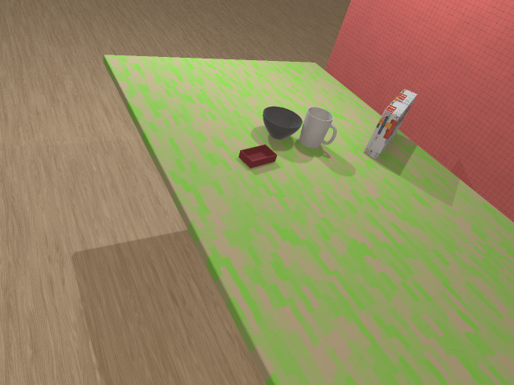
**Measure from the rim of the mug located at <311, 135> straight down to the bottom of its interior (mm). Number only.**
97

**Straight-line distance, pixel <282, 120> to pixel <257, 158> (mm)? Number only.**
205

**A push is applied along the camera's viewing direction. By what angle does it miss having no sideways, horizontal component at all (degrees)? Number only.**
52

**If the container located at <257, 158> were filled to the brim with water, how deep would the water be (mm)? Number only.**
20

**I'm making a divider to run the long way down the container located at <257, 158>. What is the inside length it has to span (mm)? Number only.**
84

